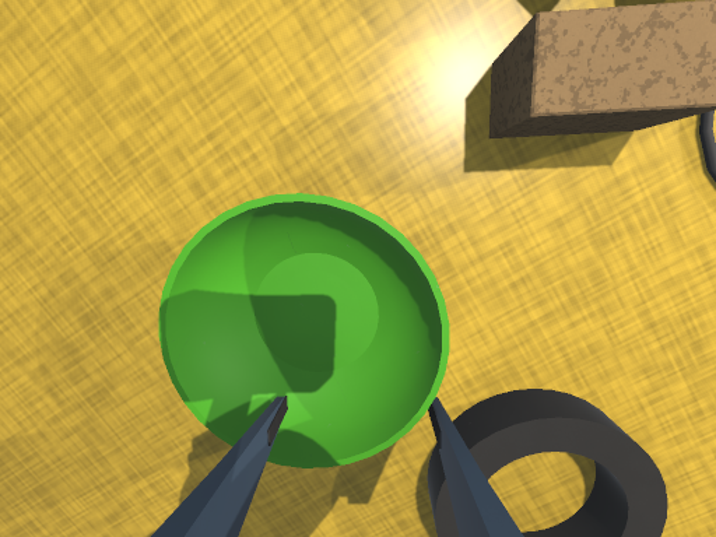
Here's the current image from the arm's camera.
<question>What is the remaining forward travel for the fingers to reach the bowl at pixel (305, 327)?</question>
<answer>Approximately 1.4 centimeters.</answer>
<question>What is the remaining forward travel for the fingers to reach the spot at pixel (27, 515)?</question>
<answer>Approximately 2.6 centimeters.</answer>
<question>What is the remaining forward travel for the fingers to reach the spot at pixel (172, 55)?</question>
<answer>Approximately 0.9 centimeters.</answer>
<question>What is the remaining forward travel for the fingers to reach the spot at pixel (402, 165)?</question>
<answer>Approximately 1.3 centimeters.</answer>
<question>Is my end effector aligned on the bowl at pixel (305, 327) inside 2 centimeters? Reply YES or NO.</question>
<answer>NO.</answer>
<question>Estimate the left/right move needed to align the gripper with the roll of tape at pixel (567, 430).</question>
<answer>Right: 9.9 centimeters.</answer>
